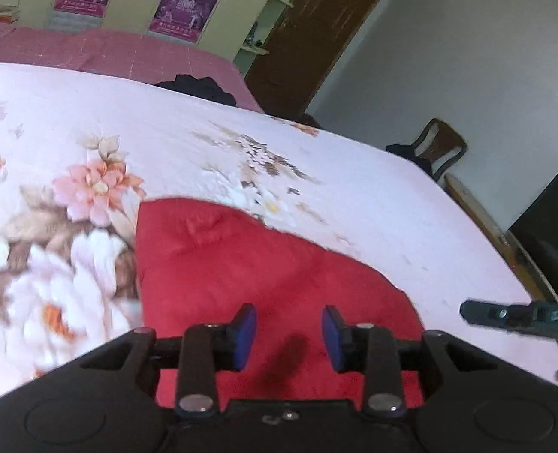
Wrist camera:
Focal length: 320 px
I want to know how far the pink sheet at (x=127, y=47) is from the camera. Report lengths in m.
1.26
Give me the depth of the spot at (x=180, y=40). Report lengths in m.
1.89
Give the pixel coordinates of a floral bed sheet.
(x=84, y=138)
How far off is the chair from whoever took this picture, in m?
2.03
